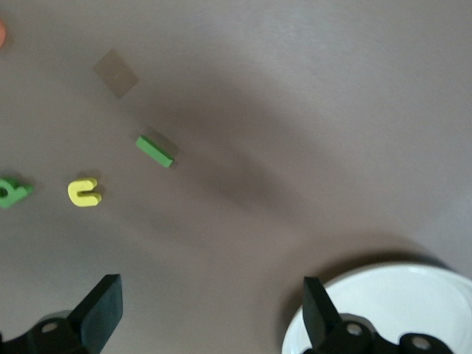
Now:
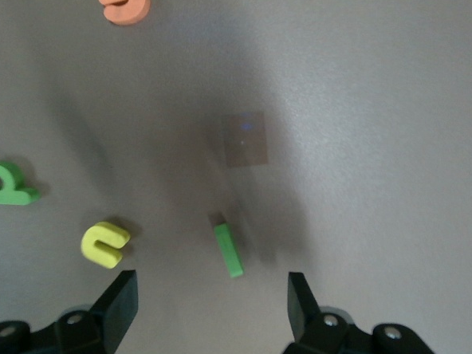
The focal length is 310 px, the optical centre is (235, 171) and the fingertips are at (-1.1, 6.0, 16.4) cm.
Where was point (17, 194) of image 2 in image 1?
[18, 191]
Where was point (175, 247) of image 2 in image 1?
[125, 170]
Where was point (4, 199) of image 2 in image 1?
[12, 199]
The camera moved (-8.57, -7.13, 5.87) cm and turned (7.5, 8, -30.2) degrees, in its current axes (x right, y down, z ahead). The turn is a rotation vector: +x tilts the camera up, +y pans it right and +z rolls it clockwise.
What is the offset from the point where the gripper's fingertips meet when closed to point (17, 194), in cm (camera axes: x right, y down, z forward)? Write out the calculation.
In image 1: (18, 191)
Lens distortion: small
With the camera's turn undone = (18, 191) rotated by (-7.5, -8, 30.2) degrees = (-38, 98)
Disparity in y = 98 - 194 = -96 px
Pixels from centre = 98 - 171 = -73 px
Depth = (focal length * move down - pixels from centre * move ahead) / disparity = (310 * (-7.13) - (-73) * 5.87) / (-96) = (-2210.3 - (-428.51)) / (-96) = -1781.79 / (-96) = 18.6 cm
Right of the camera: about -13.3 cm
Down from the camera: about 1.4 cm
Offset = (right, down, depth) - fingertips = (-13.3, 1.4, 18.6) - (-1.1, 6.0, 16.4) = (-12.2, -4.6, 2.2) cm
Would the fingertips close on that exact spot? no
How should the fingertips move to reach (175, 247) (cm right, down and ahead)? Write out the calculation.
In image 1: (125, 170)
Lens distortion: small
With the camera's turn undone = (125, 170) rotated by (-7.5, -8, 30.2) degrees = (82, 140)
Disparity in y = 140 - 247 = -107 px
Pixels from centre = 140 - 171 = -31 px
Depth = (focal length * move down - pixels from centre * move ahead) / disparity = (310 * (-7.13) - (-31) * 5.87) / (-107) = (-2210.3 - (-181.97)) / (-107) = -2028.33 / (-107) = 19.0 cm
Right of the camera = (x - centre x) * depth / focal length = (175 - 235) * 19.0 / 310 = -3.7 cm
Down from the camera = (y - centre y) * depth / focal length = (247 - 171) * 19.0 / 310 = 4.7 cm
Offset = (right, down, depth) - fingertips = (-3.7, 4.7, 19.0) - (-1.1, 6.0, 16.4) = (-2.6, -1.3, 2.6) cm
Would the fingertips close on that exact spot? no
